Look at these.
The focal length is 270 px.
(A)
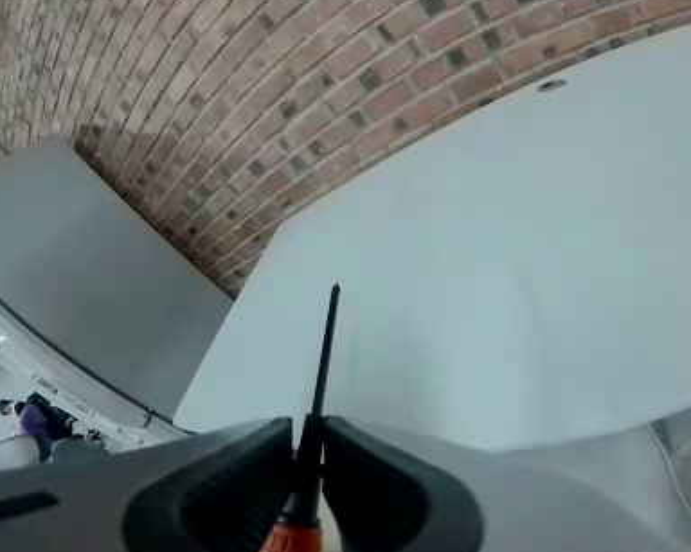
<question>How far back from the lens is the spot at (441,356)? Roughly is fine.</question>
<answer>approximately 217 mm</answer>
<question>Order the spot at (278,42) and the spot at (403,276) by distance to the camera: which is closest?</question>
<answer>the spot at (403,276)</answer>
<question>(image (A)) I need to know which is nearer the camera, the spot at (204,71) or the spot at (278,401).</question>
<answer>the spot at (278,401)</answer>
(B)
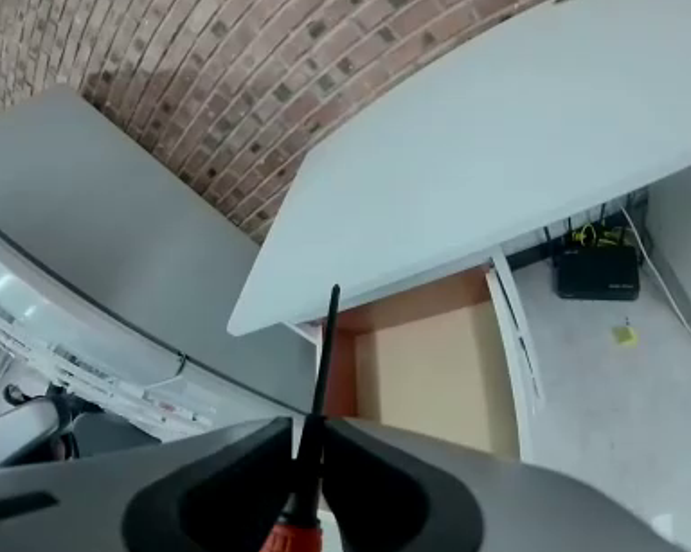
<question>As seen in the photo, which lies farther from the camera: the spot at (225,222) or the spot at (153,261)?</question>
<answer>the spot at (225,222)</answer>
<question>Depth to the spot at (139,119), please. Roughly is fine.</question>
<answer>approximately 667 mm</answer>
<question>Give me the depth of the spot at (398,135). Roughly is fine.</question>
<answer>approximately 415 mm</answer>
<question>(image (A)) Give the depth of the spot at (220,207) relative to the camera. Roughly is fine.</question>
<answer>approximately 783 mm</answer>
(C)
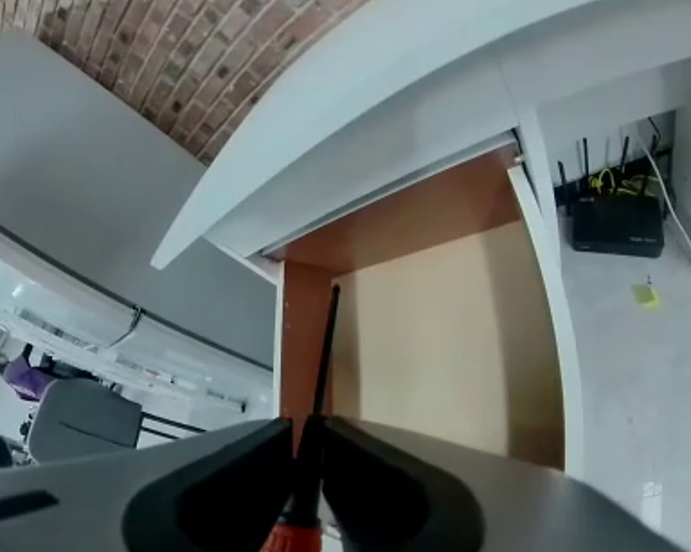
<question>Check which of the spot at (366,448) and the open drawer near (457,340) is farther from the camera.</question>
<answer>the open drawer near (457,340)</answer>
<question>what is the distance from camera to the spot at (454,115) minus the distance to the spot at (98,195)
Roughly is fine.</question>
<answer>approximately -307 mm</answer>
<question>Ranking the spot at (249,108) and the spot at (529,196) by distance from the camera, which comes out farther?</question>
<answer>the spot at (249,108)</answer>
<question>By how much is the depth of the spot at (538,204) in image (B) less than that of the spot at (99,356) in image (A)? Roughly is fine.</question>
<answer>339 mm</answer>
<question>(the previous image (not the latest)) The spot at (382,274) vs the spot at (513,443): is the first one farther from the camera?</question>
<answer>no</answer>
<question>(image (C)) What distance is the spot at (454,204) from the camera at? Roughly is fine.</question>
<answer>approximately 254 mm</answer>
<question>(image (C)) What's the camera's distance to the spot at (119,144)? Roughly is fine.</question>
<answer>approximately 523 mm</answer>
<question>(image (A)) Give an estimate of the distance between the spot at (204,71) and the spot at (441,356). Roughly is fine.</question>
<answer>approximately 757 mm</answer>
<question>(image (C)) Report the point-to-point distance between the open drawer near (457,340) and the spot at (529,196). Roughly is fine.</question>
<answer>approximately 167 mm</answer>
